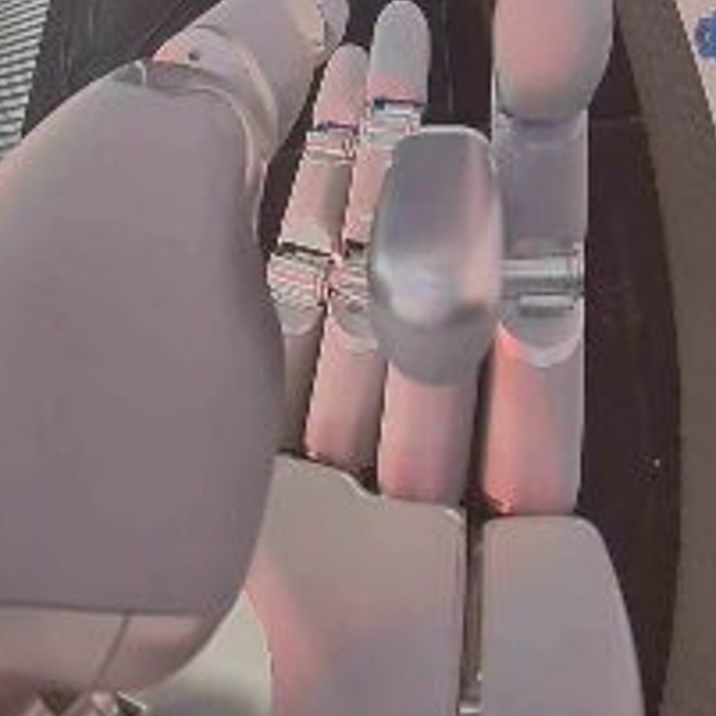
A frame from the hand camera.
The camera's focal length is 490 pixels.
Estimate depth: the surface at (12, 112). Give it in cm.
It's 84.3cm away.
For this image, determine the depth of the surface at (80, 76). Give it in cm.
I'd say 82.9cm.
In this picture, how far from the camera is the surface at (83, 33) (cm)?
Maybe 84.5cm.
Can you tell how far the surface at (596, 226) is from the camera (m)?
I'd say 0.749m.
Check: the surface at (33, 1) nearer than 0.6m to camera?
no
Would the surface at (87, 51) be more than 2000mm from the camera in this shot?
no
